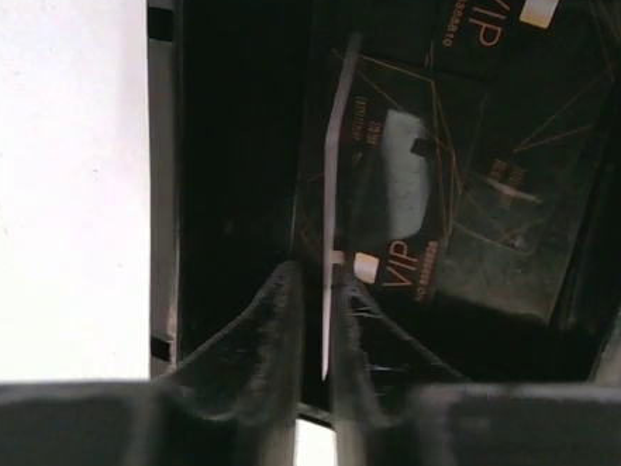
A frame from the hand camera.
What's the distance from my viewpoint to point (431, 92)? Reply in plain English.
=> From where the picture was taken, point (431, 92) is about 7.5 in away.
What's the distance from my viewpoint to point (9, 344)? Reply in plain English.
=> From where the picture was taken, point (9, 344) is about 13.1 in away.
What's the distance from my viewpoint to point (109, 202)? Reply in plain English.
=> From where the picture was taken, point (109, 202) is about 10.4 in away.
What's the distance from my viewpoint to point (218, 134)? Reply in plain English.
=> From where the picture was taken, point (218, 134) is about 6.2 in away.
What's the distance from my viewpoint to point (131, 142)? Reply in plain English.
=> From where the picture was taken, point (131, 142) is about 9.7 in away.
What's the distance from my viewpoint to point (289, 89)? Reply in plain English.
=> From where the picture was taken, point (289, 89) is about 7.6 in away.
